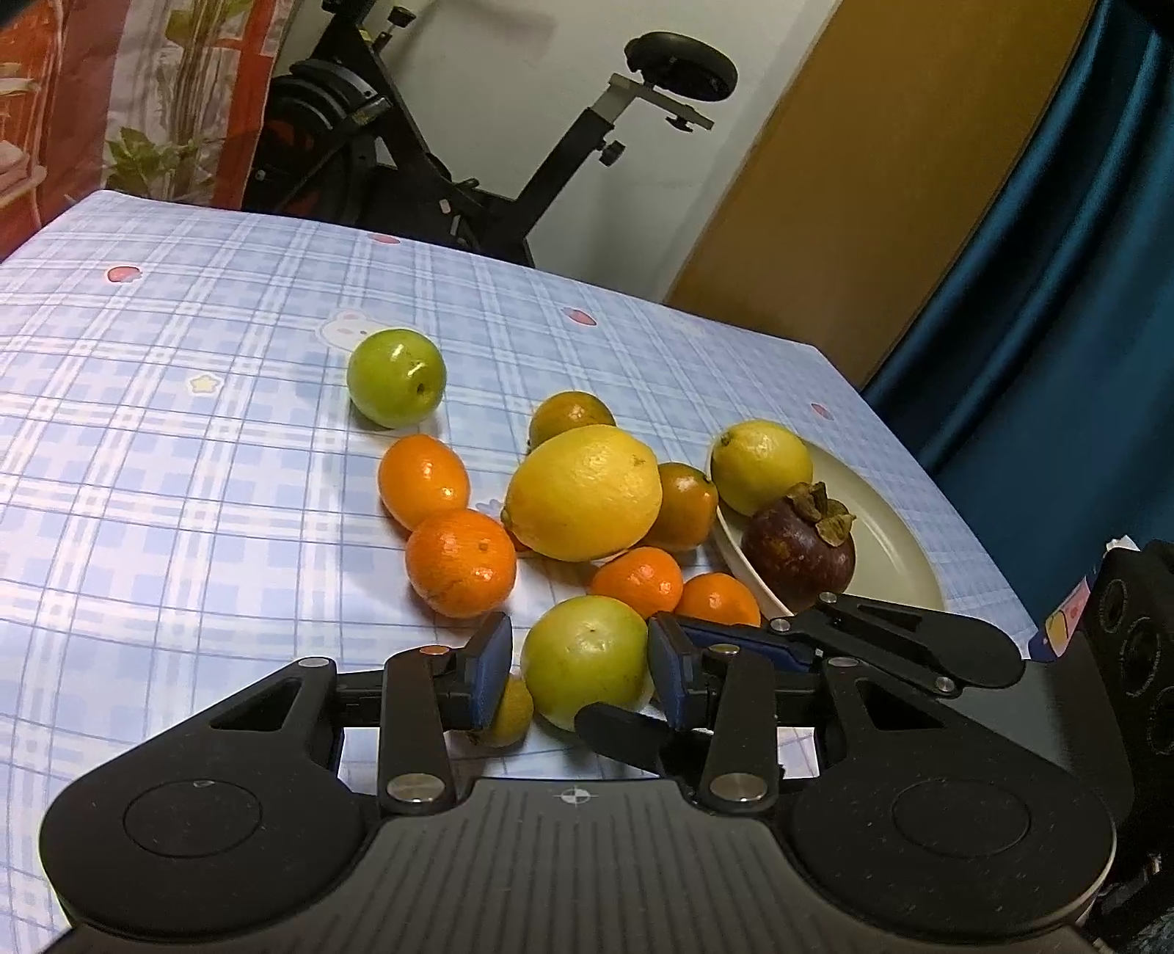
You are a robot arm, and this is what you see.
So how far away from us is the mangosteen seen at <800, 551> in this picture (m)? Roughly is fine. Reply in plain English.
The mangosteen seen at <800, 551> is at a depth of 0.24 metres.
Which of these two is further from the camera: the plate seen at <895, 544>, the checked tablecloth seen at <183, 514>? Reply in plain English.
Of the pair the plate seen at <895, 544> and the checked tablecloth seen at <183, 514>, the one farther out is the plate.
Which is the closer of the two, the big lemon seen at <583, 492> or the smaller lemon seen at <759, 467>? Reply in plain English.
In this photo, of the big lemon seen at <583, 492> and the smaller lemon seen at <759, 467>, the one closer to the camera is the big lemon.
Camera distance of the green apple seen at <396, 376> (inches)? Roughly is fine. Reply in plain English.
The green apple seen at <396, 376> has a depth from the camera of 9 inches.
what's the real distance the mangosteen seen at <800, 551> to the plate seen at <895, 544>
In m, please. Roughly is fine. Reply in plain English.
The mangosteen seen at <800, 551> and the plate seen at <895, 544> are 0.17 metres apart.
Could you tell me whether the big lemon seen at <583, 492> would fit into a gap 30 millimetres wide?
No
